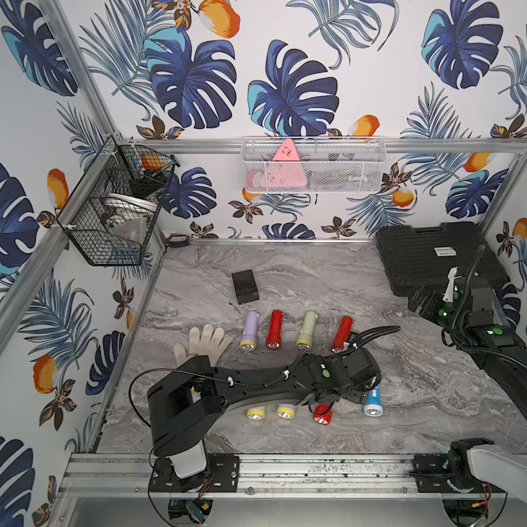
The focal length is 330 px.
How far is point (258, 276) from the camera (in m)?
1.142
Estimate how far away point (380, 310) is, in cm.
105.6
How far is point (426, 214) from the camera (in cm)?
119.4
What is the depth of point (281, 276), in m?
1.141
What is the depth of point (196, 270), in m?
1.165
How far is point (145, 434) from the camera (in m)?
0.822
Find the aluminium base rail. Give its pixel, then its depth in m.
(287, 476), 0.773 m
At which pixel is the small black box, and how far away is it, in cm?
(244, 282), 107.4 cm
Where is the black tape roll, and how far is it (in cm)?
(175, 240), 123.2 cm
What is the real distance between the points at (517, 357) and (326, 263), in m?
0.721
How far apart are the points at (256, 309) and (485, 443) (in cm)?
68.8
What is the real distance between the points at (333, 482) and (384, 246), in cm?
73.7
